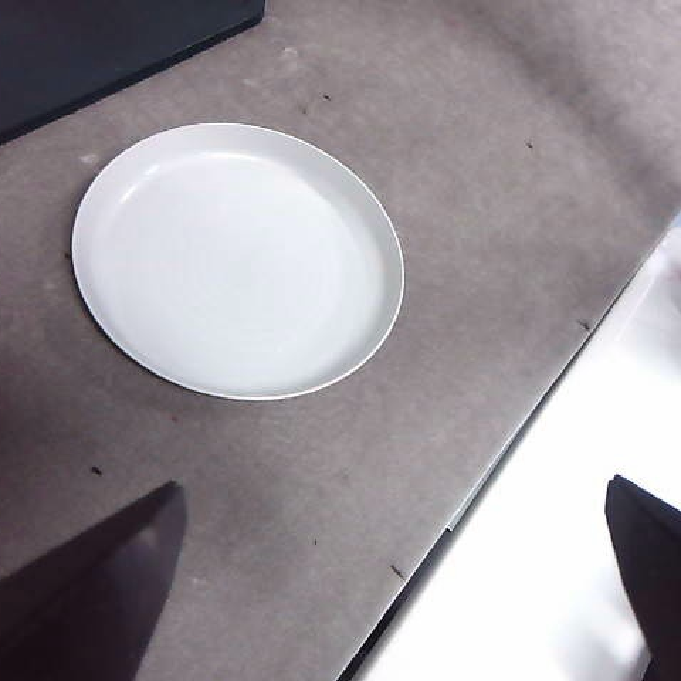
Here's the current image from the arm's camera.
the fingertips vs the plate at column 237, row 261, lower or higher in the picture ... lower
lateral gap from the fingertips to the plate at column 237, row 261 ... 97 mm to the left
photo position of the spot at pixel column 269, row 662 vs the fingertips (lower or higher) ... lower
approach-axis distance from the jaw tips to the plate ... 274 mm
